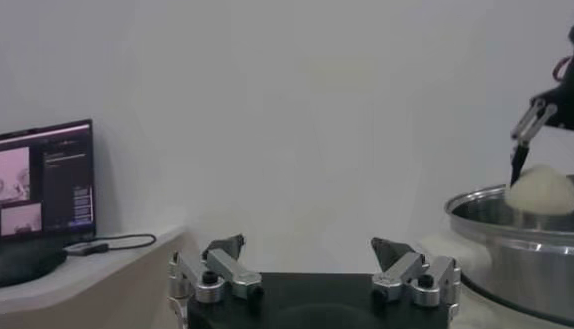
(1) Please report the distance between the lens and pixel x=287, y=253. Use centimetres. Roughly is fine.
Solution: approximately 69 cm
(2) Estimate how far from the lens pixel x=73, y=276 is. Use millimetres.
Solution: approximately 435 mm
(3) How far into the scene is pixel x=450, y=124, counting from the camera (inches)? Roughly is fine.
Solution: approximately 25 in
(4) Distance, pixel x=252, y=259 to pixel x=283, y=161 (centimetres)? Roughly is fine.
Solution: approximately 22 cm
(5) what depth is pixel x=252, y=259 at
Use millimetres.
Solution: approximately 699 mm
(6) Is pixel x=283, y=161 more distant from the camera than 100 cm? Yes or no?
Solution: no
